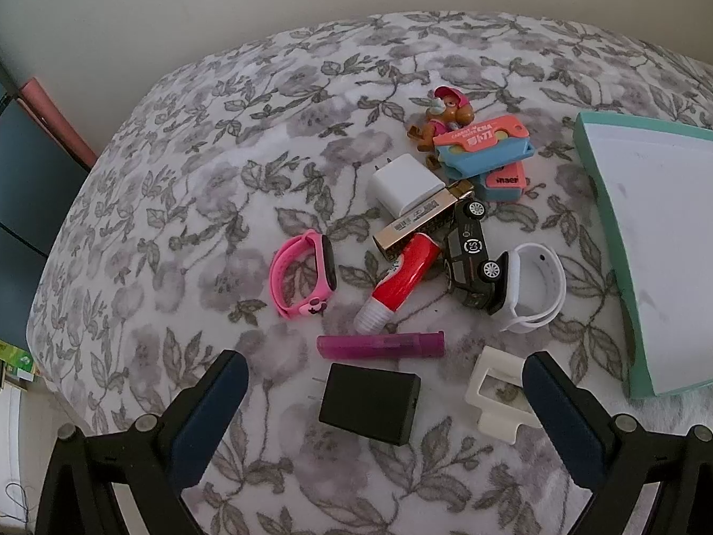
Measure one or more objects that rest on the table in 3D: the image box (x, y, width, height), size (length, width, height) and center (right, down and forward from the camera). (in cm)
- black toy car: [443, 198, 65, 115], [6.7, 3.6, 3.2], [7.5, -0.5, 19.8] cm
- white watch: [492, 242, 74, 92], [6.5, 4.3, 3.0], [10.9, 1.2, 18.0] cm
- red tube: [354, 233, 86, 101], [7.3, 1.8, 2.2], [2.7, 1.4, 21.0] cm
- pink wristband: [269, 230, 68, 89], [6.0, 5.0, 1.8], [-3.9, 0.6, 23.8] cm

